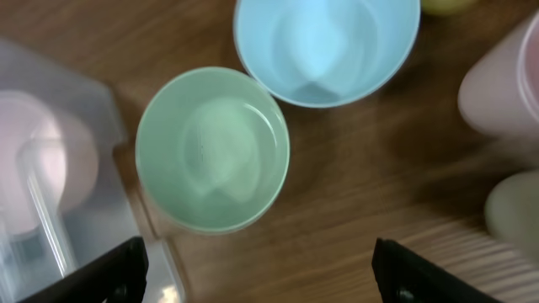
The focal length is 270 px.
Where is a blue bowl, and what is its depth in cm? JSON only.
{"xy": [324, 49], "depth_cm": 22.6}
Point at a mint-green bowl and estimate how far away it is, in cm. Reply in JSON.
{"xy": [214, 142], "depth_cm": 24.4}
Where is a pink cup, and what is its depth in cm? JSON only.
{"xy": [498, 95], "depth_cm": 14.9}
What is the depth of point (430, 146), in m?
0.21
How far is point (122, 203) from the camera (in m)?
0.27
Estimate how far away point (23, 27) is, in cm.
29.5
